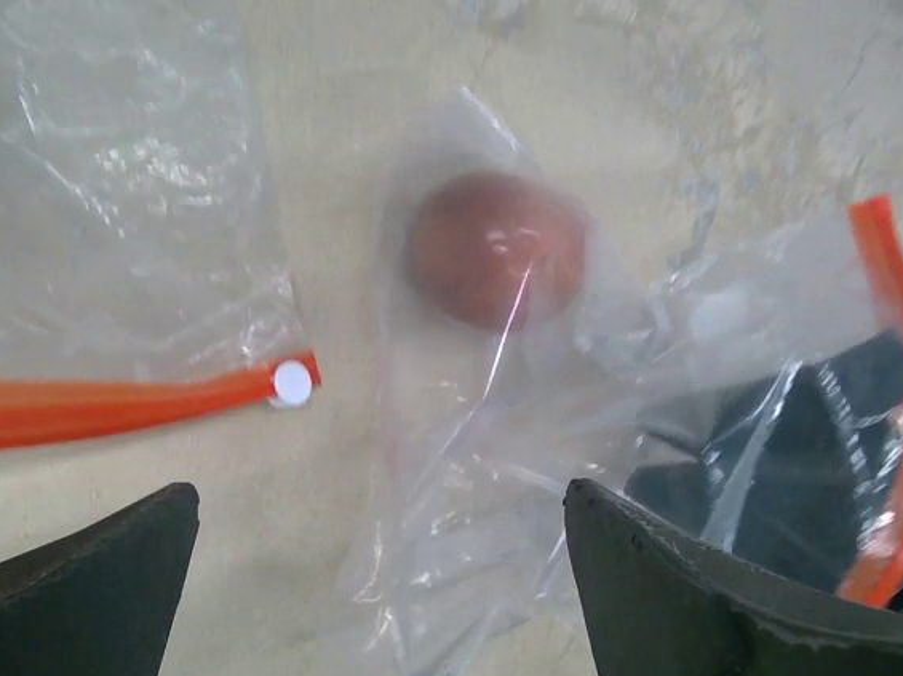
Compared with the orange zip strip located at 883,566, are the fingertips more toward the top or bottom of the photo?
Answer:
top
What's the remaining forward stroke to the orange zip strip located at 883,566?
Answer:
0.6 cm
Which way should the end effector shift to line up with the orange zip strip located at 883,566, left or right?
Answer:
right
